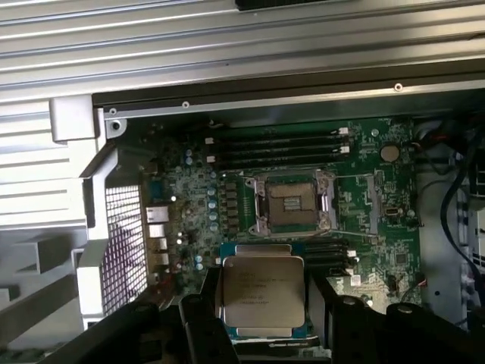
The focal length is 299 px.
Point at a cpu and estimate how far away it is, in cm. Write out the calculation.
Position in the image: (263, 294)
Endpoints: (260, 245), (261, 336)
Apparent span = √((261 − 260)² + (336 − 245)²) = 91 px
Physical span ≈ 4.2 cm
Depth = focal length × physical span ÷ apparent span = 299 × 4.2 ÷ 91 = 13.8 cm
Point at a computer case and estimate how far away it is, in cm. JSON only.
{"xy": [250, 103], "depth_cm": 19.7}
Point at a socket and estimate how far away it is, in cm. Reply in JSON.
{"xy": [295, 203], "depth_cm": 34.4}
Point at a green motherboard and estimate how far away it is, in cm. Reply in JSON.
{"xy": [379, 220], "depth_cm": 34.5}
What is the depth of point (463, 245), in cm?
35.0
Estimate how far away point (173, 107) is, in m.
0.200
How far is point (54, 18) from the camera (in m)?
0.387
